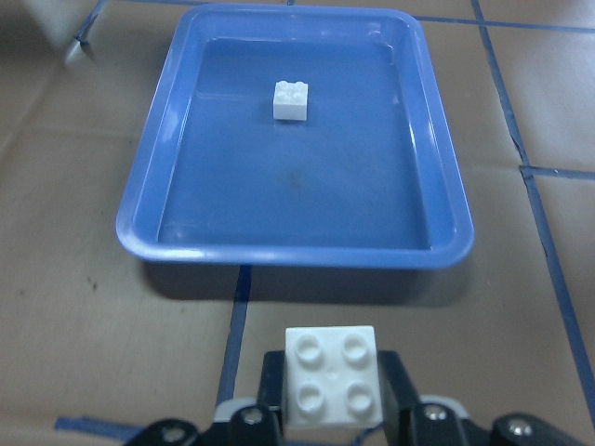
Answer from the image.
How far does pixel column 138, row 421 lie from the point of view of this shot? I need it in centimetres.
About 26.4 cm from the camera.

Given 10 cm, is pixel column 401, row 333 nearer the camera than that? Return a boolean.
False

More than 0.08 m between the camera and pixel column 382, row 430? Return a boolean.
True

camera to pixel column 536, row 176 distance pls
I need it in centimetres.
Maybe 38.8 cm.

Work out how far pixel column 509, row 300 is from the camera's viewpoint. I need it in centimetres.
It's about 31.5 cm away.

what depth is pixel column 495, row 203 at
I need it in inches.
Somewhere near 14.5 in.

